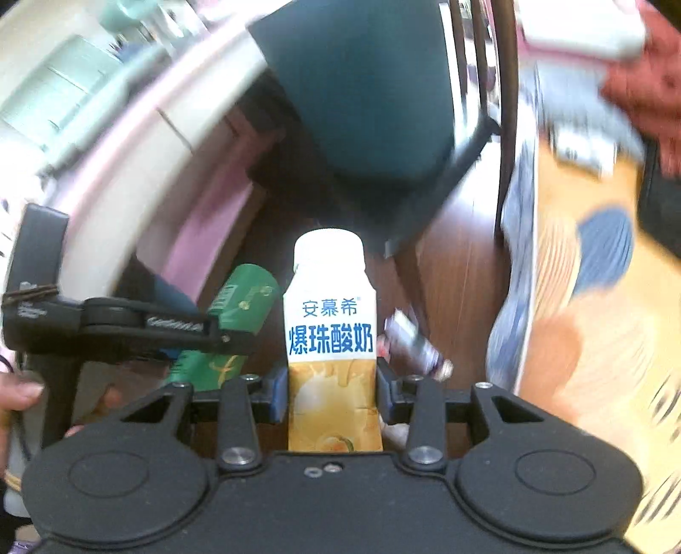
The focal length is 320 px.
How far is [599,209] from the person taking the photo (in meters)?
0.339

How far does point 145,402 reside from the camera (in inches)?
2.95

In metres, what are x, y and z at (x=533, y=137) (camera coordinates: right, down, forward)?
(0.307, -0.238, 0.381)

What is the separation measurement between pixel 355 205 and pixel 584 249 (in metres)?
0.337

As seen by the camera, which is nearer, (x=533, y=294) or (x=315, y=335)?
(x=315, y=335)

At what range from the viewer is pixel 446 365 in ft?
2.413

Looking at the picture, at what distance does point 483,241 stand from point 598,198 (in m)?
0.514

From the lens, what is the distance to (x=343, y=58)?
0.857 feet

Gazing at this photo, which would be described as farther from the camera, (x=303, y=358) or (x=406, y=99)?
(x=406, y=99)

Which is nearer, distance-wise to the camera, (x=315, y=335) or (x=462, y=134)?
(x=315, y=335)

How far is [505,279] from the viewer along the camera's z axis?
30.84 inches

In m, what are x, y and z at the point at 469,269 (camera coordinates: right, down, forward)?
(0.373, -0.058, 0.834)

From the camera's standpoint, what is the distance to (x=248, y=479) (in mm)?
49

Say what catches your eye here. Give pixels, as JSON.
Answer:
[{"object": "green can", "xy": [238, 307]}, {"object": "snack wrapper", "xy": [417, 345]}]

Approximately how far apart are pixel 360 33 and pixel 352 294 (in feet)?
0.943

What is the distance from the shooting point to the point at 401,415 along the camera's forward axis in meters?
0.094

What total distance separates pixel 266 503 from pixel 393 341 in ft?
2.483

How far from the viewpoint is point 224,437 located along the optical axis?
61 millimetres
